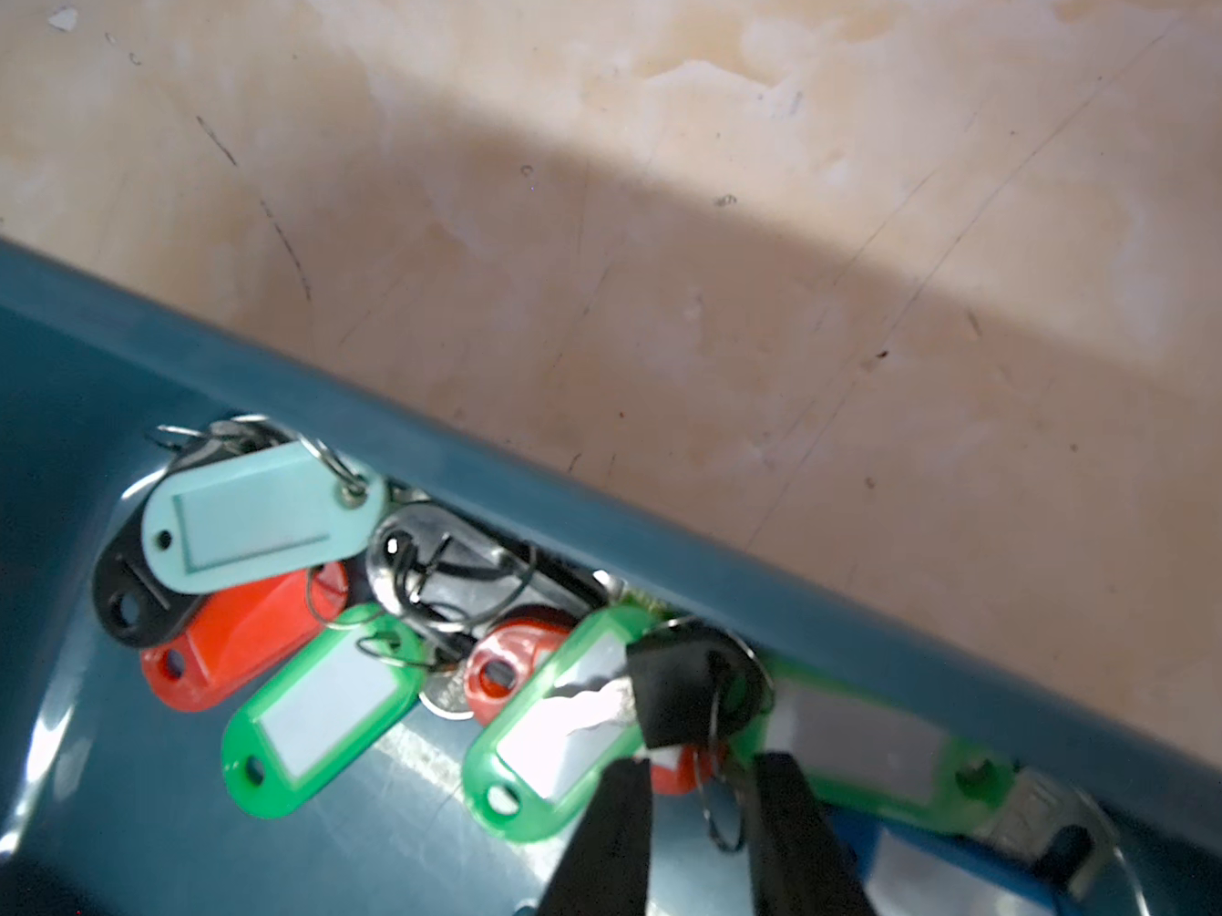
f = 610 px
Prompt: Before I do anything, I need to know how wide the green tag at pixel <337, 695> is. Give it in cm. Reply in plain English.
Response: The green tag at pixel <337, 695> is roughly 2 cm across.

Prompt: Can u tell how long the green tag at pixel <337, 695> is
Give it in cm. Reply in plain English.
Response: A ruler laid along the green tag at pixel <337, 695> would read about 5 cm.

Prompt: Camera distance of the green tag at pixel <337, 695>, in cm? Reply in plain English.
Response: From where the picture was taken, the green tag at pixel <337, 695> is about 12 cm away.

